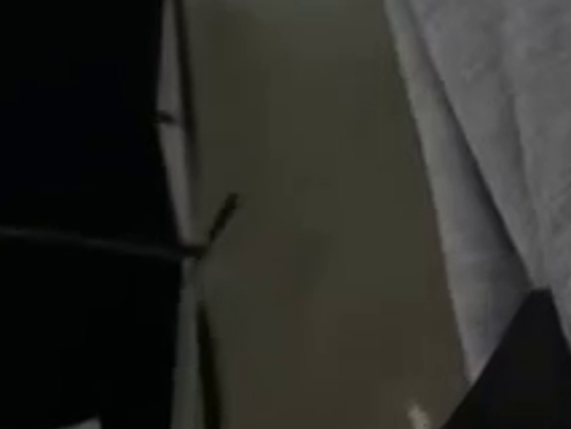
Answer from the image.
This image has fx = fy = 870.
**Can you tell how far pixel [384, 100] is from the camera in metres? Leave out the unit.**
1.92

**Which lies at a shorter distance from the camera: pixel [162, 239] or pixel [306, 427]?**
pixel [306, 427]

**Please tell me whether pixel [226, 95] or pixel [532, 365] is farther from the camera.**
pixel [226, 95]

